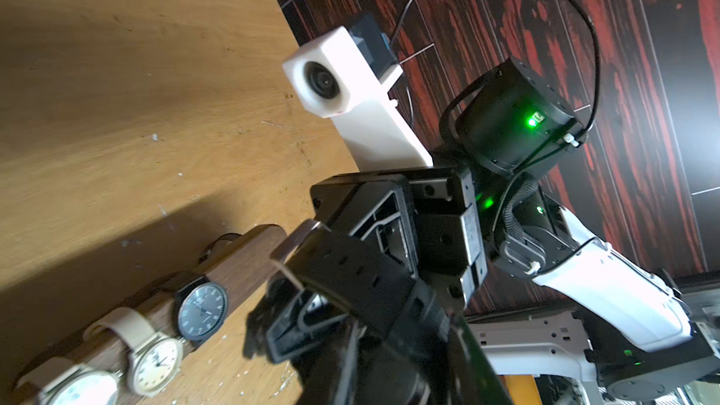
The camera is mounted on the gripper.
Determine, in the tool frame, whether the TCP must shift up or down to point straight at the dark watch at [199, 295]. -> down
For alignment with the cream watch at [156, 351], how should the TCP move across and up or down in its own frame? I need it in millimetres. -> 168 millimetres left, then 114 millimetres down
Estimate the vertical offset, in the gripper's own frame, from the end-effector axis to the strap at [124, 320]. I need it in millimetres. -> 92 millimetres down
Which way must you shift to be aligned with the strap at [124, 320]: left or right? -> left
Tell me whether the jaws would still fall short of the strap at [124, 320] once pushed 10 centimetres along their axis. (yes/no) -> no
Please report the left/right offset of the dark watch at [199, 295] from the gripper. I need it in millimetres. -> 161 millimetres left
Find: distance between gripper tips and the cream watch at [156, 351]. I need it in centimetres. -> roughly 21.3 centimetres
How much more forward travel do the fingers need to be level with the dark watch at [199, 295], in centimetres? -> roughly 10.5 centimetres
